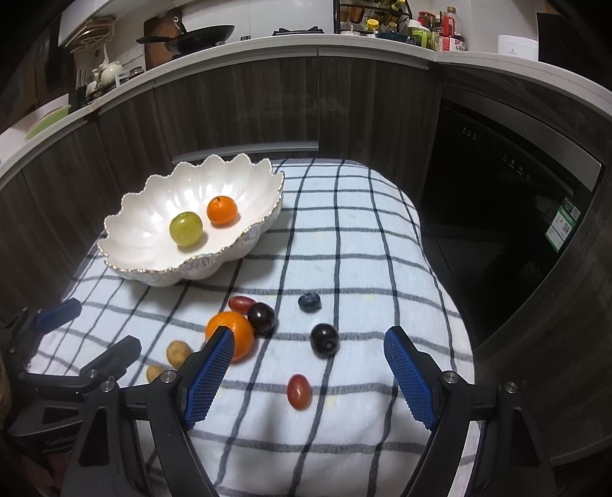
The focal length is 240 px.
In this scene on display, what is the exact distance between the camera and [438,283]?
0.822ft

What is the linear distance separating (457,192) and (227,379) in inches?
27.07

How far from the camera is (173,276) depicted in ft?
0.684

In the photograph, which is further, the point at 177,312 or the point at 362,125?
the point at 362,125

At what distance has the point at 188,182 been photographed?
14.57 inches

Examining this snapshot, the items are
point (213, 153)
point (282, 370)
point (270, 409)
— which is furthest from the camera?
point (213, 153)

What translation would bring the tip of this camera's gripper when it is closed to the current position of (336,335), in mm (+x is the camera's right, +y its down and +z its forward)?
(21, 23, 59)

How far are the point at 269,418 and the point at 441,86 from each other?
881 mm

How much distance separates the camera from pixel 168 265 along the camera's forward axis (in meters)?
0.270

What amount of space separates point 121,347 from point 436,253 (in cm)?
82.6

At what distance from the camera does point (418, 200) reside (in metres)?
0.862

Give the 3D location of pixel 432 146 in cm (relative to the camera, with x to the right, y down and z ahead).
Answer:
(43.9, -41.7, 68.4)

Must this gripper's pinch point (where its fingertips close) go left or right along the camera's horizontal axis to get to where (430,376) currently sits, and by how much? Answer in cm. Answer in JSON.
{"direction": "right", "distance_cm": 4.3}

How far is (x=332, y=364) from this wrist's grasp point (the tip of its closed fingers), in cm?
8.1

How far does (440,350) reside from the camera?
0.182m

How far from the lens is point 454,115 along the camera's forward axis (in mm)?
473

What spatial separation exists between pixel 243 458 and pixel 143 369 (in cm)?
13.4

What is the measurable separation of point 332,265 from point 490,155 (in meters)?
0.463

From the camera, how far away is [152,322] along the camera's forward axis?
0.717 feet

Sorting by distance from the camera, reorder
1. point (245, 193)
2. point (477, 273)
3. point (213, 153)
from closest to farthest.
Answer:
point (245, 193)
point (477, 273)
point (213, 153)

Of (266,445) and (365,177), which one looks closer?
(266,445)

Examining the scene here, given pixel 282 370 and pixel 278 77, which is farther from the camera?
pixel 278 77

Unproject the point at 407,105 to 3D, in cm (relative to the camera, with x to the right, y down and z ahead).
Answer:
(32.0, -51.7, 59.2)

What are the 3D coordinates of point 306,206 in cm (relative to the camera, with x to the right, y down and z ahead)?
(-0.4, -8.9, 36.1)

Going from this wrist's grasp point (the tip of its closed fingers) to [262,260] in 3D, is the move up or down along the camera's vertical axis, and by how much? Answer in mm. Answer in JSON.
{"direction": "up", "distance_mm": 40}

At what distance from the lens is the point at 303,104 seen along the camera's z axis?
0.626 metres

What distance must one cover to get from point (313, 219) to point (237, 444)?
11.48 inches
